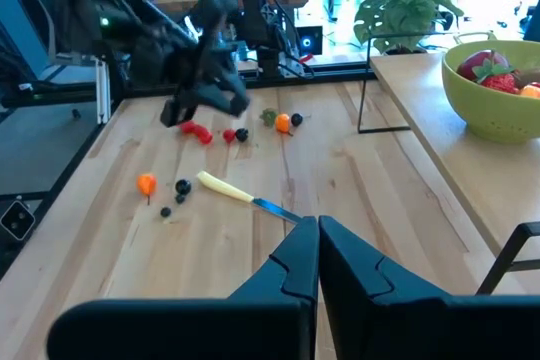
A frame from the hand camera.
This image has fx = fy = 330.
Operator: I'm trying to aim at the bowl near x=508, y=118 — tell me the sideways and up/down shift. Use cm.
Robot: 18.1 cm to the right, 0.6 cm up
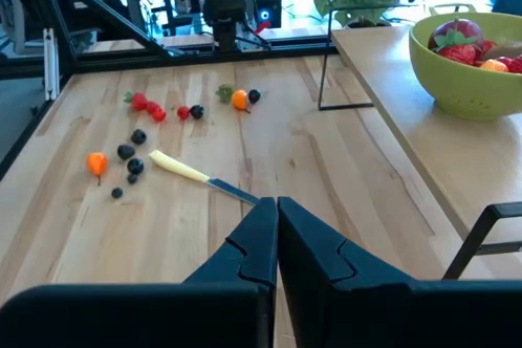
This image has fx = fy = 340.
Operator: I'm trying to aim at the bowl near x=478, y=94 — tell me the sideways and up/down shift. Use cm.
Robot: 18.2 cm to the right, 0.6 cm up
